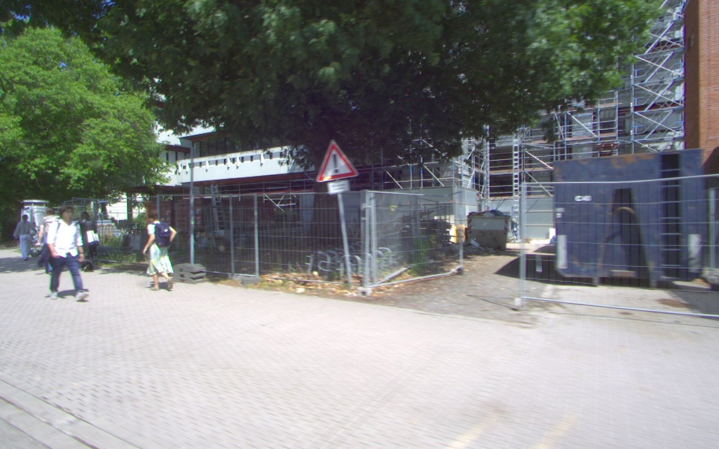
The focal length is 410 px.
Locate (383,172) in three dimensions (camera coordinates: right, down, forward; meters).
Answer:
(1.75, -3.60, 29.46)

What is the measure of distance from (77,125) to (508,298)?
97.0 ft

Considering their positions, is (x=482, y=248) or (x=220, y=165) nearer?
(x=482, y=248)

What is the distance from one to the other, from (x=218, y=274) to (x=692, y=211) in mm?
10367

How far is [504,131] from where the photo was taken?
53.3ft

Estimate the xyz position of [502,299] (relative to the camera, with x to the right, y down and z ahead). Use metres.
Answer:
(2.64, 1.33, 7.59)

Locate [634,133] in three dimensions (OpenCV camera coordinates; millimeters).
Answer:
(22424, -7183, 33954)

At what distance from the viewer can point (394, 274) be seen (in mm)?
9237

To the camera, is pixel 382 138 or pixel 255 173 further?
pixel 255 173

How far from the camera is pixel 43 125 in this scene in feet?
91.5

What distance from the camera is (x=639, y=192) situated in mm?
8333

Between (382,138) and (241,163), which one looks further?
(241,163)

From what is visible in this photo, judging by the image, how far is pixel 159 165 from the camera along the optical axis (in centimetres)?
3982

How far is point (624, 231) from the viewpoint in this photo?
8614 mm

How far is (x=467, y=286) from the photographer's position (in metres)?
8.85

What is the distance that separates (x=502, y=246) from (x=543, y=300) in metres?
12.3

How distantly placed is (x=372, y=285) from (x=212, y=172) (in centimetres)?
3501

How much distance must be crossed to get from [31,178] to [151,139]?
12262 mm

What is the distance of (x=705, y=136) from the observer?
1771cm

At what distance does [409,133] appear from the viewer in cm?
1345

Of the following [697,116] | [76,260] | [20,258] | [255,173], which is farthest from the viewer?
[255,173]

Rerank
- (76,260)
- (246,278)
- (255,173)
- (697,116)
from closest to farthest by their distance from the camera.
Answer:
1. (76,260)
2. (246,278)
3. (697,116)
4. (255,173)

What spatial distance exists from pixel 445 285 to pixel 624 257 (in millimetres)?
3687
